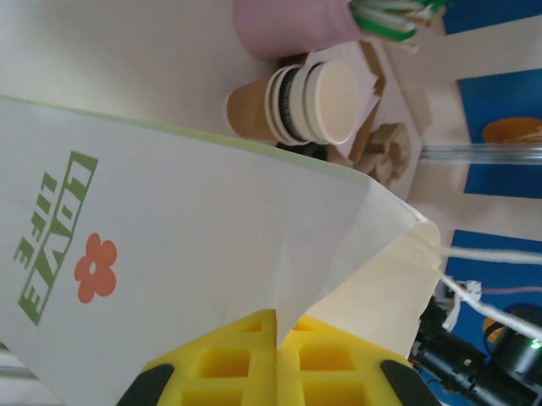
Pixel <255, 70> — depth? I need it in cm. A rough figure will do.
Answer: about 46 centimeters
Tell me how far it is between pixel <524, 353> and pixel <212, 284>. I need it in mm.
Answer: about 375 millimeters
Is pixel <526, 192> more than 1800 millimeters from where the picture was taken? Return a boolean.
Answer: false
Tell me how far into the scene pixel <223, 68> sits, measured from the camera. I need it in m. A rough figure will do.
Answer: about 0.42 meters
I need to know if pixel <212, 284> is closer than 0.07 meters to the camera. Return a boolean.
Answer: false
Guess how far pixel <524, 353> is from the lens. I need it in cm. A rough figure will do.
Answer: about 33 centimeters
